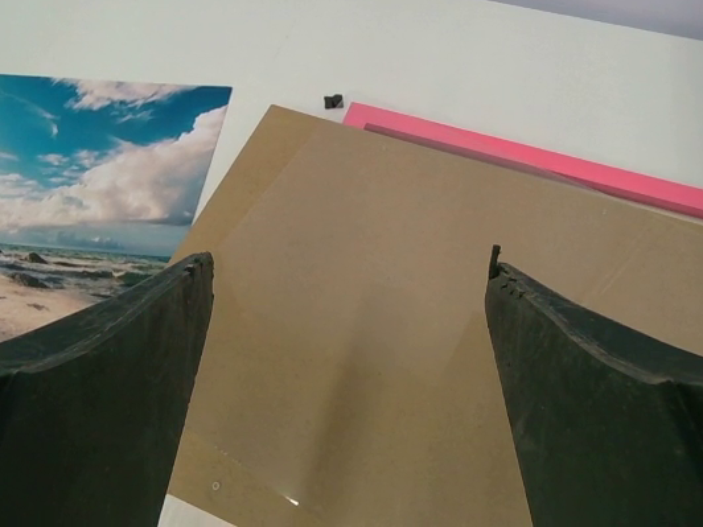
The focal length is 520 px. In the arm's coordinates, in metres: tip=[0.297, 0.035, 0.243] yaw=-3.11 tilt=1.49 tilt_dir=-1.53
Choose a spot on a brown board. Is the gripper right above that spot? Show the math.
Brown board: at (346, 407)
Going straight down, the gripper lands at: (354, 431)
Offset right in the image ≈ -0.005 m
Offset up in the image ≈ 0.014 m
Image right, in the arm's axes = (cos(yaw), sin(yaw)) = (cos(-3.11), sin(-3.11)) = (-1.000, -0.032)
Image up, in the arm's axes = (-sin(yaw), cos(yaw)) = (0.032, -1.000)
Move = offset right × image right + offset up × image up = -0.005 × (-1.000, -0.032) + 0.014 × (0.032, -1.000) = (0.005, -0.014) m
New position = tip + move = (0.297, 0.035) + (0.005, -0.014) = (0.302, 0.021) m
Distance to move = √(0.005² + (-0.014)²) = 0.015 m
Lined up (within 0.02 m)? 0.015 < 0.02, so yes
